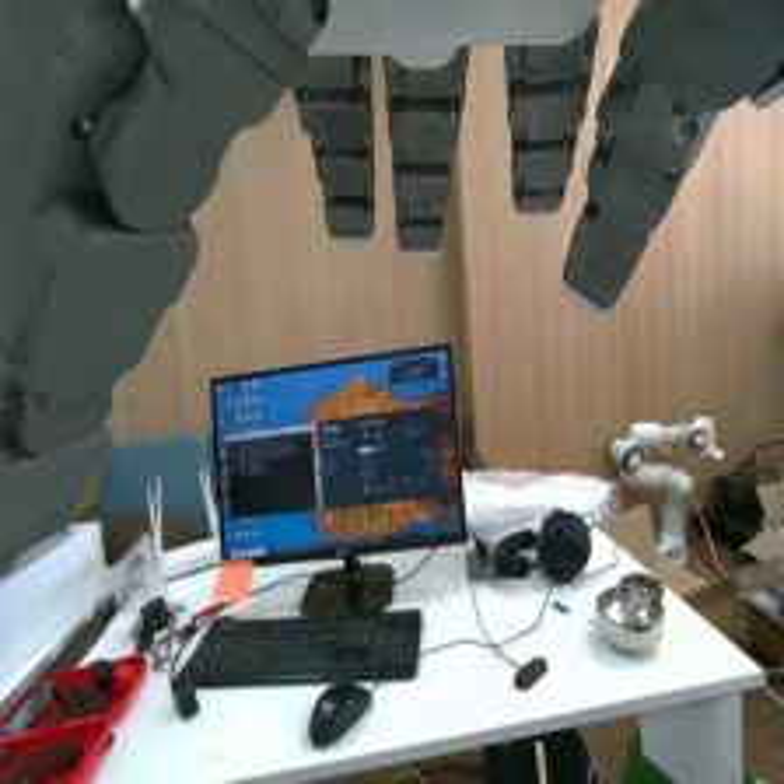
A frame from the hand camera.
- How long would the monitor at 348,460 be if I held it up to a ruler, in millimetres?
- The maximum extent of the monitor at 348,460 is roughly 531 mm.
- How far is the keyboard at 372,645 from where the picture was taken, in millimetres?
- Seen from the camera, the keyboard at 372,645 lies at a depth of 882 mm.
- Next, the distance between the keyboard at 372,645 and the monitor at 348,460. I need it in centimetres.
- The keyboard at 372,645 and the monitor at 348,460 are 30.2 cm apart.
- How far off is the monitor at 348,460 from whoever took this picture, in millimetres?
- Measured from the camera, the monitor at 348,460 is 1056 mm away.
